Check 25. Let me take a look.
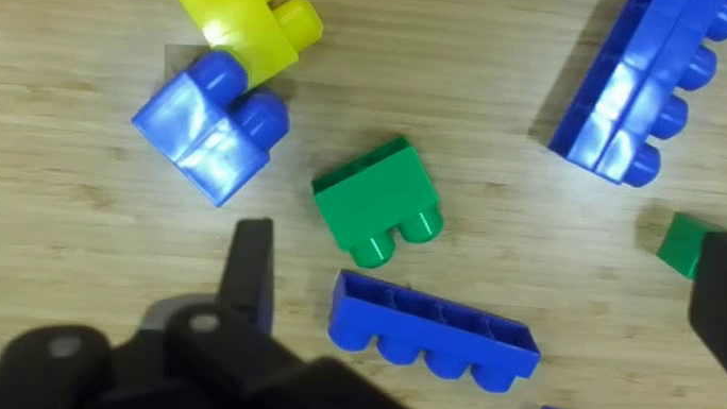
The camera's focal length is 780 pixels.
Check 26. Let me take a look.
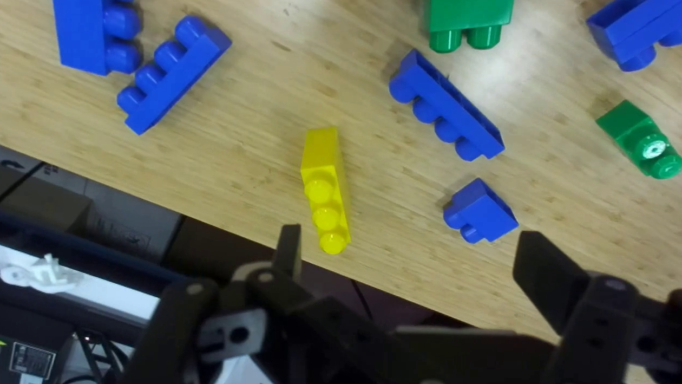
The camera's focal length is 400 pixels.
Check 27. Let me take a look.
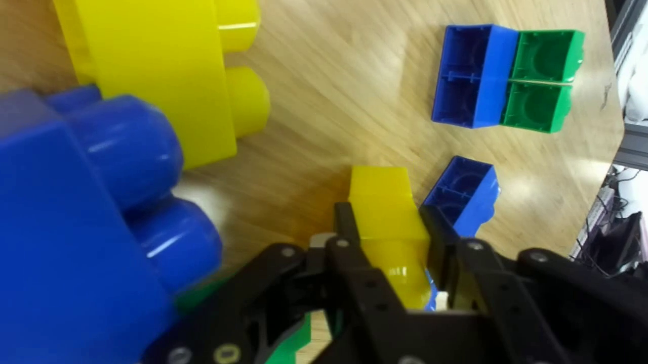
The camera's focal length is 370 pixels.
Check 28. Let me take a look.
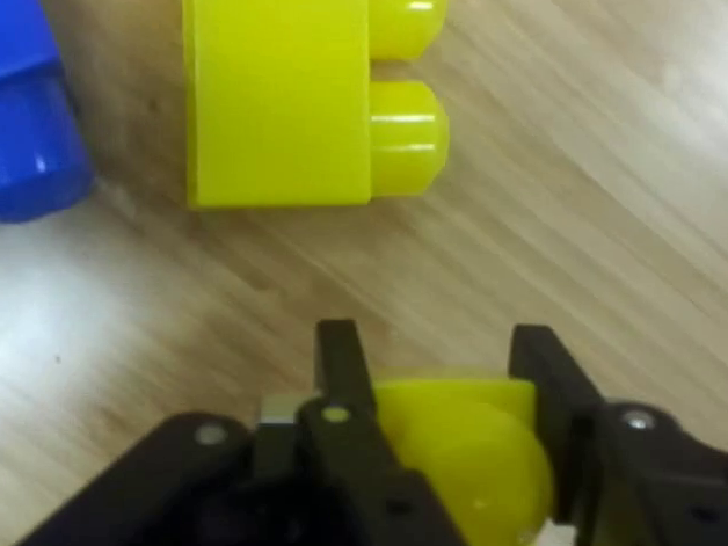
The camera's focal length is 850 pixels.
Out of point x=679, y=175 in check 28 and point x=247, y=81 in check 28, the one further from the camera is point x=679, y=175 in check 28.
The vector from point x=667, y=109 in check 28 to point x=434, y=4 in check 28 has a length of 81 mm.
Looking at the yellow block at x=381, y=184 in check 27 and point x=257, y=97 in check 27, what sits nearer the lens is point x=257, y=97 in check 27.
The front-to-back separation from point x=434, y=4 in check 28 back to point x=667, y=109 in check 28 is 46 mm.
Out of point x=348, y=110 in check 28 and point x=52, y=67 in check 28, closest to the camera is point x=52, y=67 in check 28.
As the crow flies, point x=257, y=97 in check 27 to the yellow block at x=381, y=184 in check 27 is 84 mm.
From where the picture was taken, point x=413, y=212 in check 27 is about 167 mm away.
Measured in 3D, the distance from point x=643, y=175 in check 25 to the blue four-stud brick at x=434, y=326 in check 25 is 149 mm.
